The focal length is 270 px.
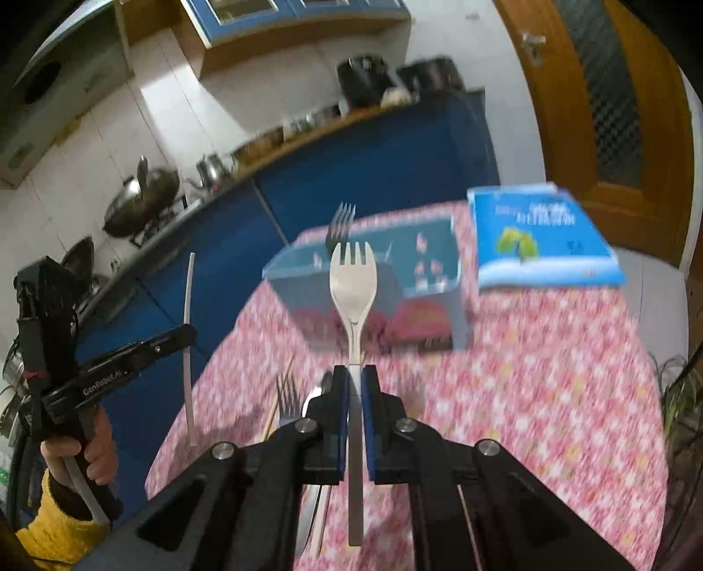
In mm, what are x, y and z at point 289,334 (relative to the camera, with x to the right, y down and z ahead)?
(-93, 43, 392)

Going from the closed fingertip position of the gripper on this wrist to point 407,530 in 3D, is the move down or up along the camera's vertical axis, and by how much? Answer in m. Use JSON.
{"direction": "down", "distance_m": 0.126}

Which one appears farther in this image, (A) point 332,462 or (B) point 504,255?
(B) point 504,255

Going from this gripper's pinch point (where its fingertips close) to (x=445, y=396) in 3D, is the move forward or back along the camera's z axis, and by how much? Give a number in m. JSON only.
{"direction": "forward", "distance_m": 0.084}

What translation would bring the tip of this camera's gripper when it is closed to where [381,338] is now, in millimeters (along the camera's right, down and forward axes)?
(27, -4, 132)

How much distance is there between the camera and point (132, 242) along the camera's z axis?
65.6cm

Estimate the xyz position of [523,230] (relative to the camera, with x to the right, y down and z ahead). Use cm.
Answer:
(24.3, -10.7, 31.6)

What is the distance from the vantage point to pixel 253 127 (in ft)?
3.091

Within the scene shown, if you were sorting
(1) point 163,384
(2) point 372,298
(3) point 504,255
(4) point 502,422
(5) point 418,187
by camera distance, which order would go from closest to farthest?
(2) point 372,298, (4) point 502,422, (3) point 504,255, (1) point 163,384, (5) point 418,187

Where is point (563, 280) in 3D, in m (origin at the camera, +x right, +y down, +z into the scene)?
(0.233, -0.027, 0.231)

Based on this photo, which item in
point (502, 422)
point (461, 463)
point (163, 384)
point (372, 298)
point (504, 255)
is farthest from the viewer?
point (163, 384)

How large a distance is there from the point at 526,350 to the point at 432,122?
1017 mm

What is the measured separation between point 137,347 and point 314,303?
16.9 cm

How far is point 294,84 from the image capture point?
3.105 ft

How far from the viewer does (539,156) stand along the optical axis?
97.0cm

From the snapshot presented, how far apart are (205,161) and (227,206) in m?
0.462

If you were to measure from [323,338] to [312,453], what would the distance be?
0.229 metres

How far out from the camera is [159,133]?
0.717m

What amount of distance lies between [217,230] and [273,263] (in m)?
0.416

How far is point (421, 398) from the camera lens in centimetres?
22.2

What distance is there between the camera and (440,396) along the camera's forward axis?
0.216 m

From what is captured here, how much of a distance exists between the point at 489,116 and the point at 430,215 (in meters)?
1.149

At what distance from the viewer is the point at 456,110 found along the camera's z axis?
2.974 ft

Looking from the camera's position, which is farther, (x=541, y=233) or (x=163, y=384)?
(x=163, y=384)

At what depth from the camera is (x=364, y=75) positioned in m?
0.816

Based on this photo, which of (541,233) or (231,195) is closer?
(541,233)

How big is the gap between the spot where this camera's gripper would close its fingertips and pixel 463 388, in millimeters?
130
